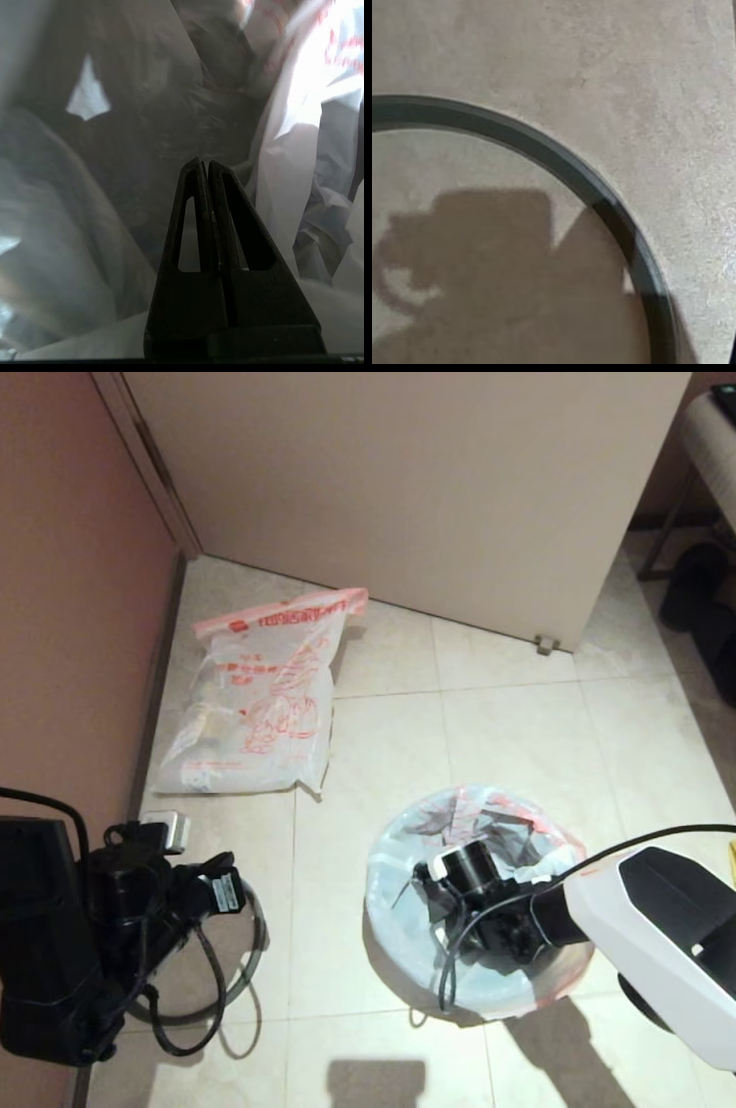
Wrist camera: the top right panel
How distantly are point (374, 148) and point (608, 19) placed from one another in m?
0.128

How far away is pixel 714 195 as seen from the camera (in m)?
0.377

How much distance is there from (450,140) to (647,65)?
103 mm

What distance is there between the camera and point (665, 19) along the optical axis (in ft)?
1.272

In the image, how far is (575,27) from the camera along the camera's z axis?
15.43 inches

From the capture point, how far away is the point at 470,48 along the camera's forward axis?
0.397 m

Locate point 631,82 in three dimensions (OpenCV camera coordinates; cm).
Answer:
(3.9, -5.1, 38.7)

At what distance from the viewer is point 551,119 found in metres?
0.390

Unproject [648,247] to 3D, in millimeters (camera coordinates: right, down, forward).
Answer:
(47, 33, 379)

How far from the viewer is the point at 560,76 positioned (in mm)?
391

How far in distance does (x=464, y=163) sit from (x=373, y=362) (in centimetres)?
10.2

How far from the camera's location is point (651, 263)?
1.240 feet

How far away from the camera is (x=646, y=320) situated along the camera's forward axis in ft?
1.233

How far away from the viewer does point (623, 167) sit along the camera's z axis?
38.4 centimetres

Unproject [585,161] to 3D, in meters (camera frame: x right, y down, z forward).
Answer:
(0.017, -0.010, 0.386)

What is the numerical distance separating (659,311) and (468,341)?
92mm

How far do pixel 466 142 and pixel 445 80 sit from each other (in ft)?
0.107

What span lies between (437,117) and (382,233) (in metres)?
0.061
